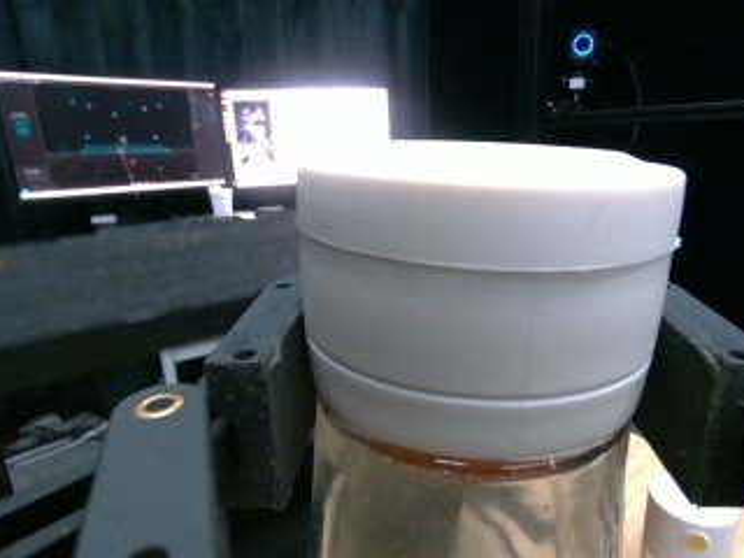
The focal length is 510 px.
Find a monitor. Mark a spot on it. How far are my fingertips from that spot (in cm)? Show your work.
Where the fingertips would meet: at (459, 313), depth ≈ 11.4 cm
Monitor: at (110, 136), depth ≈ 175.7 cm
Forward = object depth - fingertip depth = 175.7 - 11.4 = 164.3 cm
Right of the fingertips ≈ -108.2 cm
Down from the fingertips ≈ -51.2 cm
Total distance = √(forward² + right² + down²) = √(164.3² + (-108.2)² + (-51.2)²) = 203.3 cm
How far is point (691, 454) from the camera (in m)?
0.077
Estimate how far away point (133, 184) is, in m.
1.822
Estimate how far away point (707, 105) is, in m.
1.093
